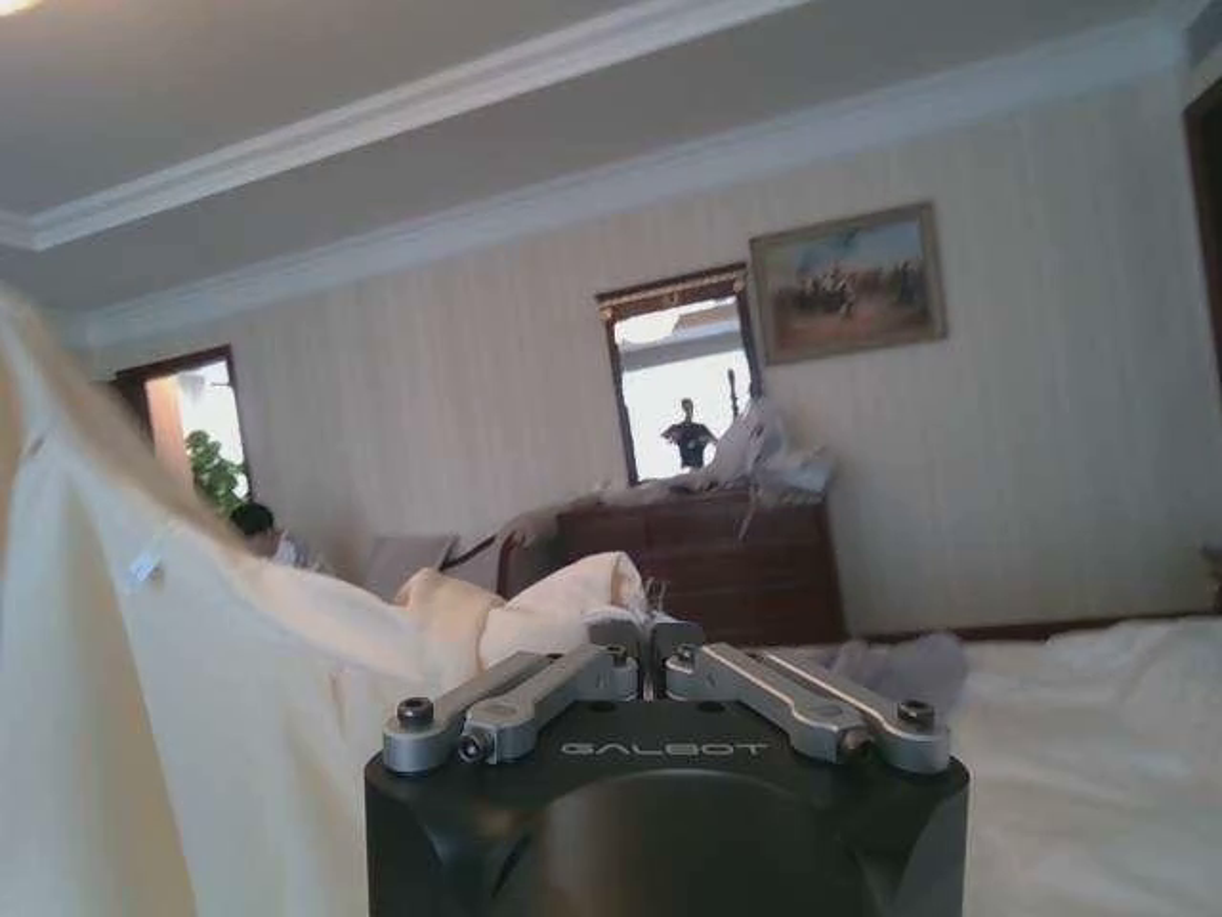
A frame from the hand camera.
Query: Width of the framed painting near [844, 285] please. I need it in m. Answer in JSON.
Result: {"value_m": 0.810}
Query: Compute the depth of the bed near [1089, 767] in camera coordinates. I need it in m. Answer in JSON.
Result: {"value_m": 0.982}
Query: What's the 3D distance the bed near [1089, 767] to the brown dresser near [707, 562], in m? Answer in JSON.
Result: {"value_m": 2.220}
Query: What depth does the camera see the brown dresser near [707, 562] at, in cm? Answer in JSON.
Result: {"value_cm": 319.3}
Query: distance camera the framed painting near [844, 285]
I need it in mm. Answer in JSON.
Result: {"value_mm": 3399}
